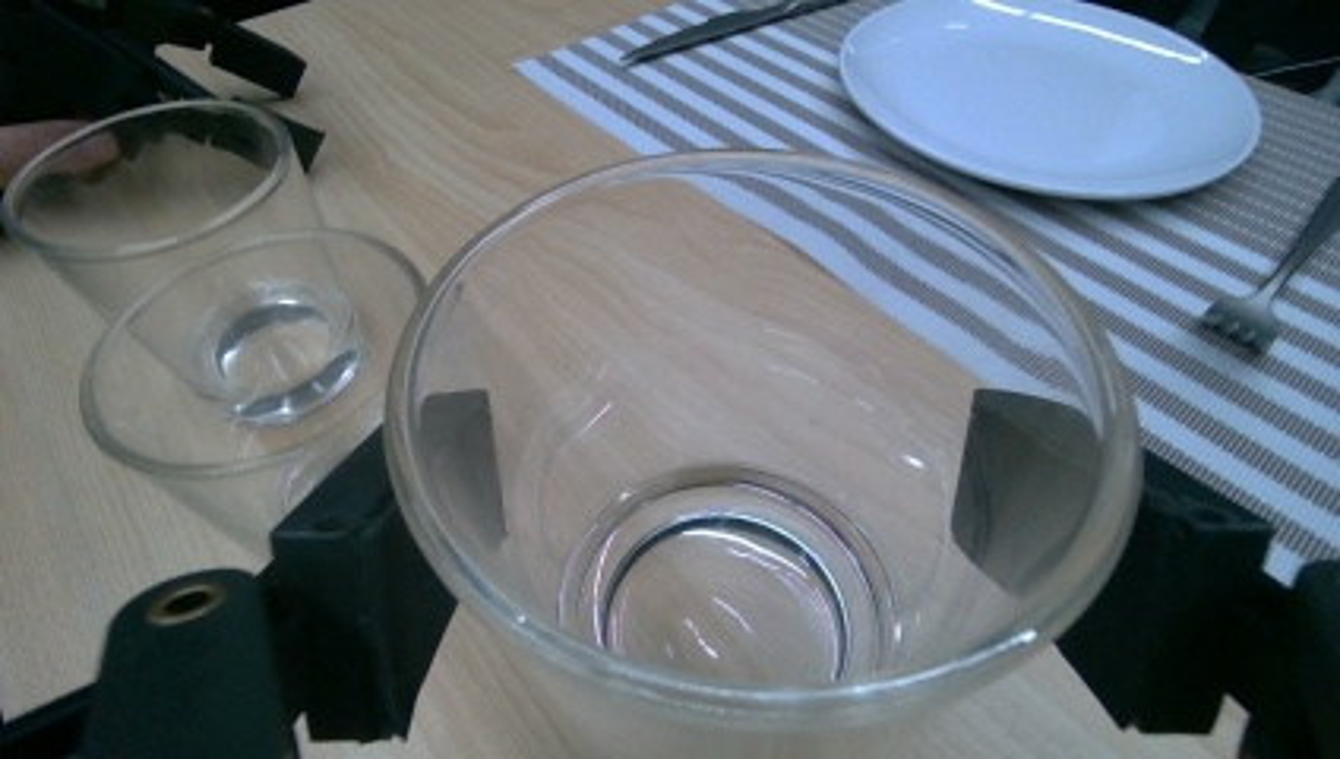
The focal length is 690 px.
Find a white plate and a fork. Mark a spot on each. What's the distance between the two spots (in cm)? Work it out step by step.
White plate: at (1053, 96), depth ≈ 35.9 cm
Fork: at (1256, 308), depth ≈ 26.3 cm
Offset across the image ≈ 12.4 cm
Depth offset = 35.9 − 26.3 = 9.6 cm
Straight-line distance = √(offset across the image² + depth offset²) = √(12.4² + 9.6²) = 15.7 cm
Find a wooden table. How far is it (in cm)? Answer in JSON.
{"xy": [459, 131], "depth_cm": 35.6}
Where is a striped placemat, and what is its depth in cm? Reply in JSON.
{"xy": [1199, 400], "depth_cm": 24.4}
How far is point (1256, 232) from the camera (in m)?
0.30
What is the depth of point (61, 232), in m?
0.19
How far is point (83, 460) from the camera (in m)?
0.23
